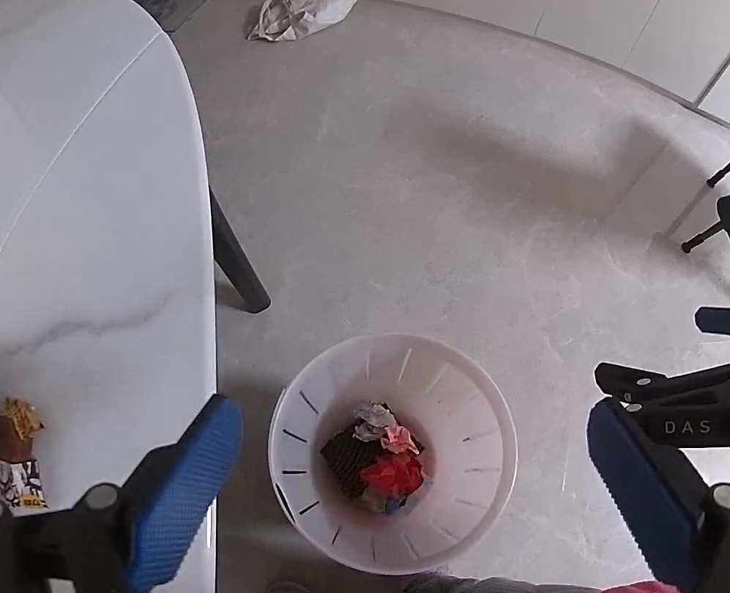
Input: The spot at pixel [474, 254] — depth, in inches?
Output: 43.4in
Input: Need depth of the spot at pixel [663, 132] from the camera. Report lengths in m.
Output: 1.363m
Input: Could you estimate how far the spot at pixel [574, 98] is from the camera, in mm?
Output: 1382mm
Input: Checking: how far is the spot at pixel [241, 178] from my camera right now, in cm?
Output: 117.3cm
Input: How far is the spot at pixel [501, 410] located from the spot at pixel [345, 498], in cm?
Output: 26.8cm
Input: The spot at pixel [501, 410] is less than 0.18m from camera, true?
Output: nope
